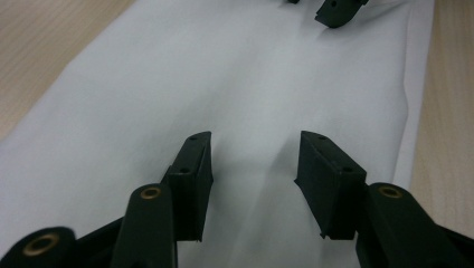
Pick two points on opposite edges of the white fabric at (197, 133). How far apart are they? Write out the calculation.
Real span: about 20.3 cm
Edge pixels: (12, 133), (415, 133)
Span in the image = 415 - 12 = 403 px
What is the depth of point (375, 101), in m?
0.103
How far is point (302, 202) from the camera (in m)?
0.090
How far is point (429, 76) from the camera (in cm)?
13.0
